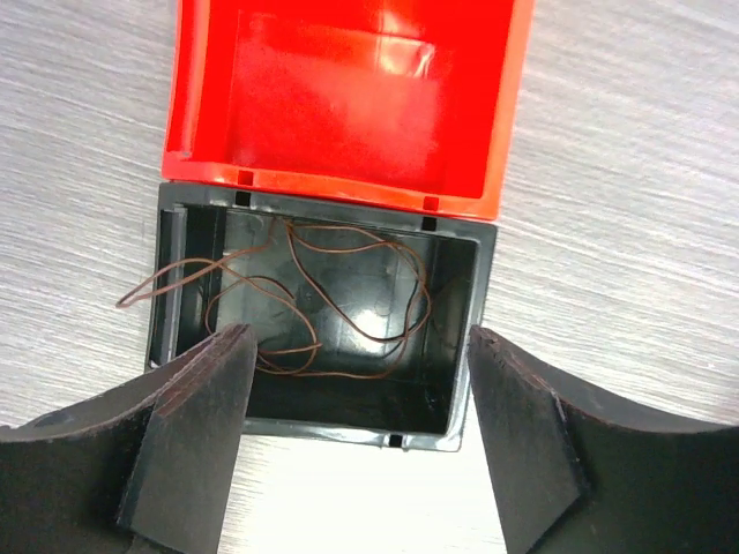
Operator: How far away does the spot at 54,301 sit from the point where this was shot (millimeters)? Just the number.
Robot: 284
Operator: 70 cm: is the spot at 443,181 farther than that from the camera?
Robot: no
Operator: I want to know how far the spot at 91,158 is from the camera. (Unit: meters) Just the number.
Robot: 0.276
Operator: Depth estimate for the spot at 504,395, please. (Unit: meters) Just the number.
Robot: 0.110
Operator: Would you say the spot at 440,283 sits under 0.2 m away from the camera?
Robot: no
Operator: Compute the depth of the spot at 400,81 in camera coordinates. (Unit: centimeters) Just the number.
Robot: 28.4
